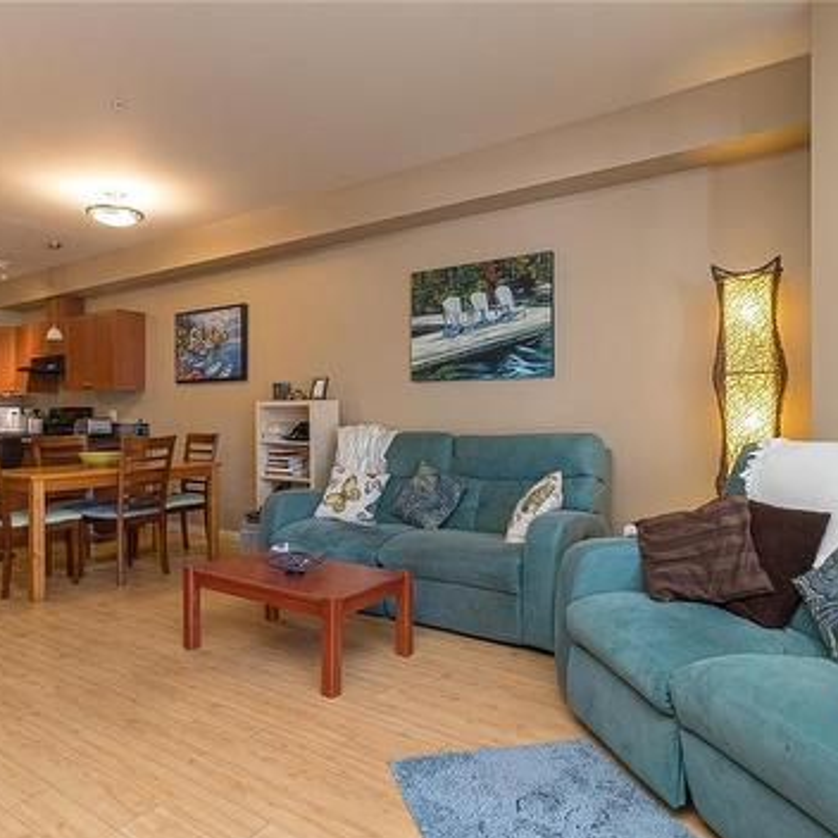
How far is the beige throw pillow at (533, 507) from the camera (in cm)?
331.2
